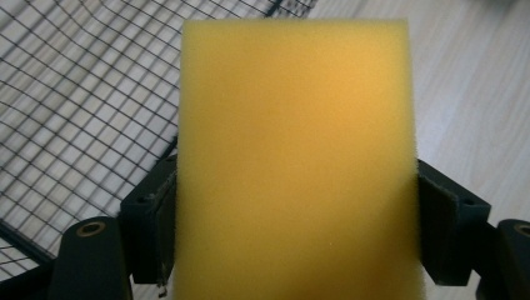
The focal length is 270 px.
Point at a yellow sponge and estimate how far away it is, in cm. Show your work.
Pixel: (296, 230)
Endpoints: (179, 160), (414, 160)
Apparent size = 414 − 179 = 235 px
Real size ≈ 6.5 cm
Depth = focal length × real size / apparent size = 270 × 6.5 / 235 = 7.5 cm
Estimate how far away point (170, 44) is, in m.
0.217
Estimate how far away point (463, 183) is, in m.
0.203
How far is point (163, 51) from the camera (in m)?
0.216
